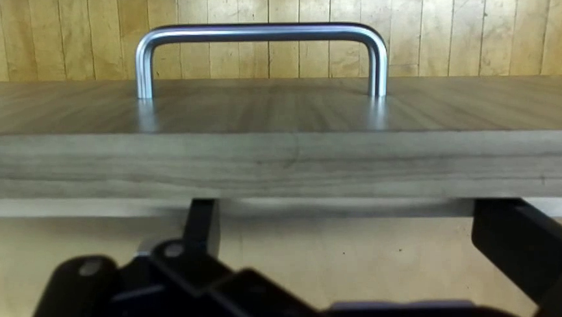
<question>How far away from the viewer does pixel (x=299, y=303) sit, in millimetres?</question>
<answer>91</answer>
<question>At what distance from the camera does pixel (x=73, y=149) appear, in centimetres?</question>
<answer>14.3</answer>
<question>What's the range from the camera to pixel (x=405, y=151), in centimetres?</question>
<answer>14.5</answer>
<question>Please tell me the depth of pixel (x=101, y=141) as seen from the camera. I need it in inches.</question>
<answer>5.6</answer>
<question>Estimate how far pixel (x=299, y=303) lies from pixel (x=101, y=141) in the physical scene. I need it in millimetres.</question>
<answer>84</answer>
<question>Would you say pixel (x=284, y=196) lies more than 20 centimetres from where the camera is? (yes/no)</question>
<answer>no</answer>
